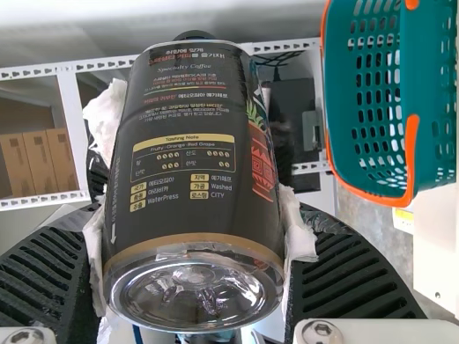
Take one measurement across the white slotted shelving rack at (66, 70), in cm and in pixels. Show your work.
True span ≈ 41.4 cm
Edges: (36, 65), (50, 204)
Span in pixels = √((50 - 36)² + (204 - 65)²) = 140 px
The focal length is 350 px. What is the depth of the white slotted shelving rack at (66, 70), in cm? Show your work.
Distance from the camera = focal length × true span / span in pixels = 350 × 41.4 / 140 = 103.5 cm
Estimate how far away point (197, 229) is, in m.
0.09
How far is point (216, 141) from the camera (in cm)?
10.3
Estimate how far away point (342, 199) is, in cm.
254.7
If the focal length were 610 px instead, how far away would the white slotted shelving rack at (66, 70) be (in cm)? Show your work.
Distance from the camera = focal length × true span / span in pixels = 610 × 41.4 / 140 = 180.4 cm
